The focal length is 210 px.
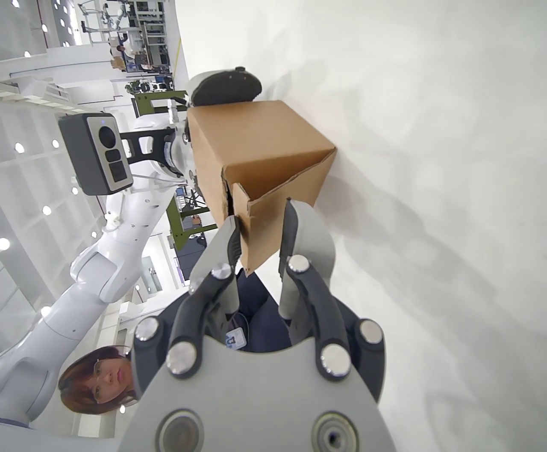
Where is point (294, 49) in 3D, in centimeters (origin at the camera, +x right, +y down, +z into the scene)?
(2.1, -12.0, 14.1)

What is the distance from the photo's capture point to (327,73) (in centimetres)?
12.1

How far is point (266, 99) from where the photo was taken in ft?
0.644

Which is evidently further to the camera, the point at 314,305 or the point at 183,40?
the point at 183,40

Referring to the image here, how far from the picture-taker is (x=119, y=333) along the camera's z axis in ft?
16.103

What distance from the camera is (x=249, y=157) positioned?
0.383 ft

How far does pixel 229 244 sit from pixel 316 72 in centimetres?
12.2

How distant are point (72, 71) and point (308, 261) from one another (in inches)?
270.95

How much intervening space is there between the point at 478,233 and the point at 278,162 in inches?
3.83

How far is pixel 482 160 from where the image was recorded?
2.61 inches

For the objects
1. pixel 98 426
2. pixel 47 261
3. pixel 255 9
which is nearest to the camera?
pixel 255 9

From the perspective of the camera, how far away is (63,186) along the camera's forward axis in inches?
201.06

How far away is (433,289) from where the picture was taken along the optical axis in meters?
0.096

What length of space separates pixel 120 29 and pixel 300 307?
6429 mm

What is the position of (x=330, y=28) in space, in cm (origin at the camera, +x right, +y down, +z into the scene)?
(3.7, -10.6, 10.8)

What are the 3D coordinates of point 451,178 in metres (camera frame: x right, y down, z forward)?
(0.076, -0.015, 0.077)

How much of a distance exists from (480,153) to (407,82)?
4.2 centimetres

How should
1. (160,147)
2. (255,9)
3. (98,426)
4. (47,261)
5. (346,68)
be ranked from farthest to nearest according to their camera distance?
(47,261) > (98,426) > (160,147) > (255,9) > (346,68)

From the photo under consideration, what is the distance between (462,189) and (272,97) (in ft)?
0.547

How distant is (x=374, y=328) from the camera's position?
66mm

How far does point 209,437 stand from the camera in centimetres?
4.2

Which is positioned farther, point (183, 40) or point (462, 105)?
point (183, 40)

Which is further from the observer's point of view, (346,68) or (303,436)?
(346,68)
